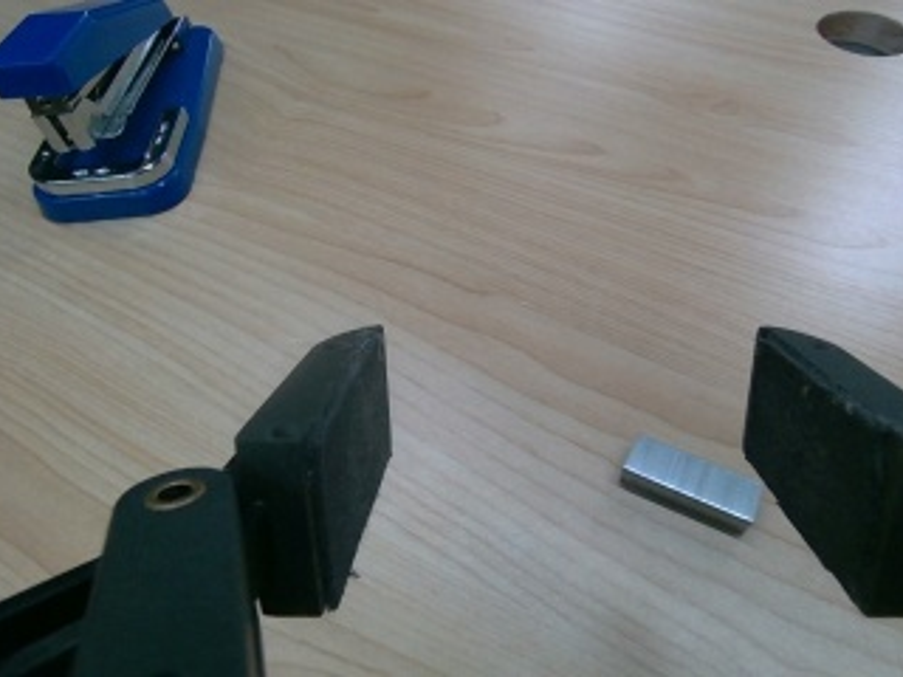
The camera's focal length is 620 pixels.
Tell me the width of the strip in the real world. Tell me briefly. Around 0.015 meters, I'd say.
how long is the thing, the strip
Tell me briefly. Probably 0.037 meters.
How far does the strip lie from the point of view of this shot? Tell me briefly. About 0.166 meters.
